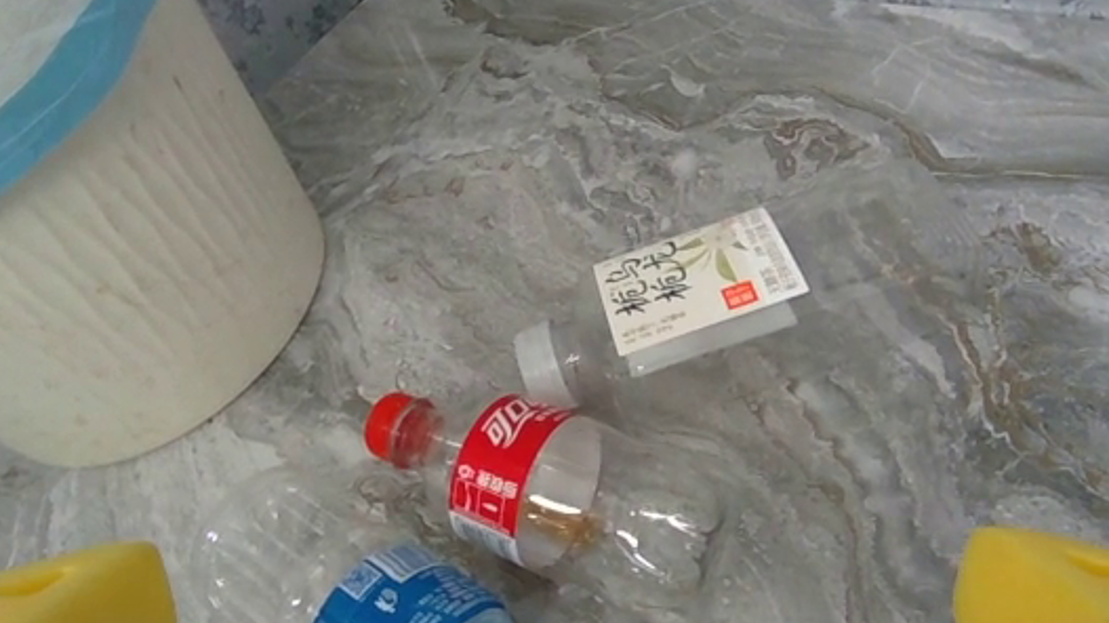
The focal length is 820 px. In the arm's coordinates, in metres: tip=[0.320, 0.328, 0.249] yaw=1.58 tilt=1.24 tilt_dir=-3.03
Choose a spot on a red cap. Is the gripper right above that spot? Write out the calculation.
Red cap: pixel (390, 428)
Going straight down, the gripper lands: below the image
Offset right in the image: about -0.125 m
Offset up in the image: about 0.154 m
Image right, in the arm's axes = (cos(yaw), sin(yaw)) = (cos(1.58), sin(1.58)) = (-0.009, 1.000)
Image up, in the arm's axes = (-sin(yaw), cos(yaw)) = (-1.000, -0.009)
Move = offset right * image right + offset up * image up = -0.125 * (-0.009, 1.000) + 0.154 * (-1.000, -0.009) = (-0.153, -0.126) m
Target = tip + move = (0.320, 0.328) + (-0.153, -0.126) = (0.167, 0.202) m
Length of the move = sqrt((-0.153)^2 + (-0.126)^2) = 0.198 m
Lined up (within 0.02 m)? 0.198 >= 0.02, so no
